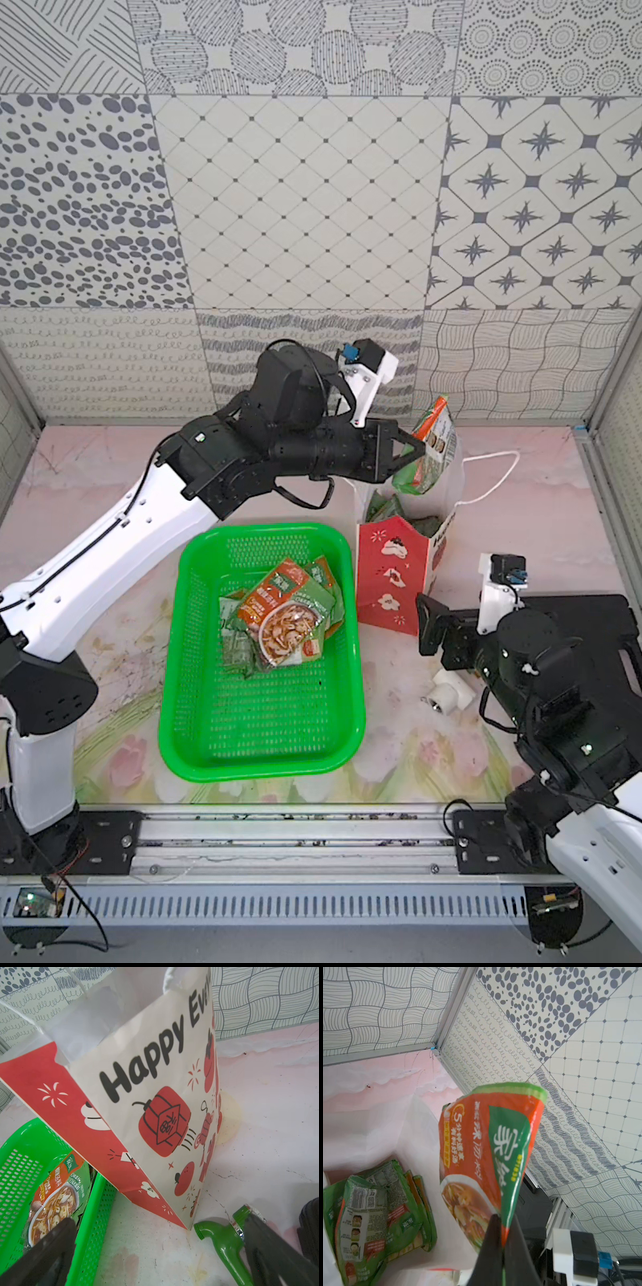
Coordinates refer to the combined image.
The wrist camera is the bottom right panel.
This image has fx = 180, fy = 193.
* **depth to the packet located at column 488, row 1160:** 0.091 m
* **depth of the packets located at column 377, row 1210:** 0.331 m
* **proximity winner the spot at pixel column 552, row 1199 vs the spot at pixel column 500, row 1032:** the spot at pixel column 500, row 1032
* **the spot at pixel column 620, row 1017 distance to camera:** 0.346 m
* **depth at the spot at pixel column 344, row 1260:** 0.251 m
* **the spot at pixel column 521, row 984 depth value:** 0.454 m
* **depth reading for the spot at pixel column 534, row 984:** 0.434 m
